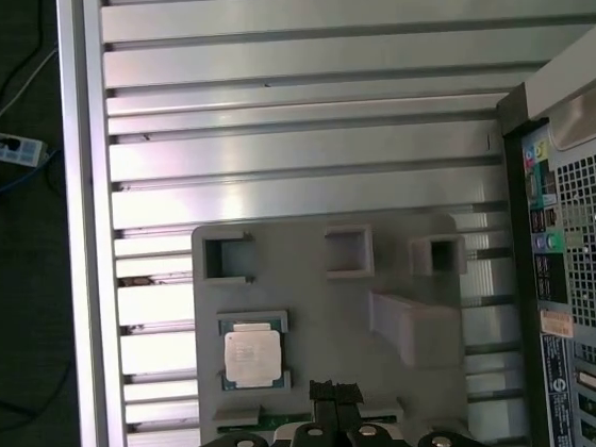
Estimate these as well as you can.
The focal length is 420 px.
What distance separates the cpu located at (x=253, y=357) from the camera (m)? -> It's roughly 0.321 metres from the lens.
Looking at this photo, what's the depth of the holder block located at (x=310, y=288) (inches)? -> 13.4 inches, roughly.
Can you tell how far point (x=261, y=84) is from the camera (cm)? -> Estimated at 36.1 centimetres.
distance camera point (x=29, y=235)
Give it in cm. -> Around 116.3 centimetres.
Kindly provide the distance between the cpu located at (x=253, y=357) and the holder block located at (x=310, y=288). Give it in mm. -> I'd say 69 millimetres.
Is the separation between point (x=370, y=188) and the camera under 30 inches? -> Yes.
